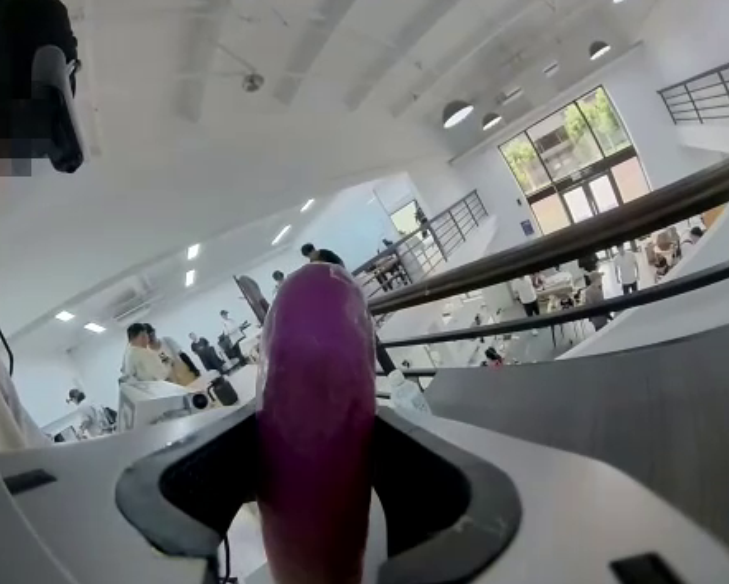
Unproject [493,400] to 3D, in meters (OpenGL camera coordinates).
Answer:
(0.331, -0.267, -0.584)

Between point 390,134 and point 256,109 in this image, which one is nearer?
point 256,109

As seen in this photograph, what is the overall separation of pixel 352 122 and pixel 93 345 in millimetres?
7429

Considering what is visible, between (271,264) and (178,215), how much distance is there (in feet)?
14.665

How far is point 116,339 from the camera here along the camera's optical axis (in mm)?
4012

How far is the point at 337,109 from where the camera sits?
3803 mm

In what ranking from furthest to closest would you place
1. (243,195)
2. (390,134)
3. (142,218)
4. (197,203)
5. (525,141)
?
(525,141) → (390,134) → (243,195) → (197,203) → (142,218)

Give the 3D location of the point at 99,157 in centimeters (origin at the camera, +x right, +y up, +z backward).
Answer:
(-245.9, 132.2, -137.0)

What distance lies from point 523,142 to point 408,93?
3.631 metres

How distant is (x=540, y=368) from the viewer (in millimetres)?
582

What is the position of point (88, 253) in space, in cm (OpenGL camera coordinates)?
(-224.7, 32.3, -127.8)

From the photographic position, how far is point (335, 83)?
10.375 feet

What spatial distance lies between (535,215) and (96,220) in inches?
337.35

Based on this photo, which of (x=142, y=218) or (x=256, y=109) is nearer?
(x=142, y=218)

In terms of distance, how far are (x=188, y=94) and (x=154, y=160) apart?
0.827m

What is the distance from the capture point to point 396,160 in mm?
4636

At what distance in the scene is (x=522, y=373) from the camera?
0.608m

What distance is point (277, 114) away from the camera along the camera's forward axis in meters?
2.987

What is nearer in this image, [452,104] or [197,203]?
[197,203]

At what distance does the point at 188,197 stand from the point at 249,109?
1.638 m

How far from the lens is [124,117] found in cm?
140.7

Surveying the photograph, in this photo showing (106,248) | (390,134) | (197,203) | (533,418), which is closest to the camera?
(533,418)

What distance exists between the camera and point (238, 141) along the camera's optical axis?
2.502 metres
